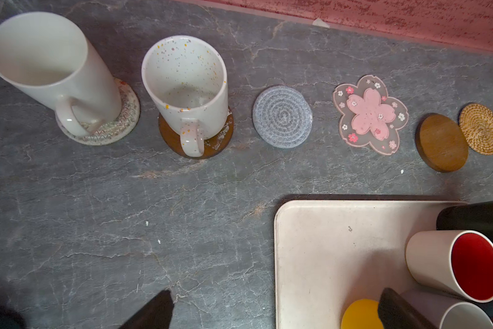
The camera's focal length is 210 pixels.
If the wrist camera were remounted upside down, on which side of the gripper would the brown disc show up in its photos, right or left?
Right
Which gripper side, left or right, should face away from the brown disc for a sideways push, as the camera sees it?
Right
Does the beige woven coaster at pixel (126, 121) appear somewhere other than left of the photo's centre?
No
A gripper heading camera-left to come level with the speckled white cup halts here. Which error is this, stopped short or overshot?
Stopped short
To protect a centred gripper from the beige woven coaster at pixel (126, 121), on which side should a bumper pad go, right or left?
Left
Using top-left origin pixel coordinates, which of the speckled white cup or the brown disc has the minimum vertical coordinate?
The speckled white cup
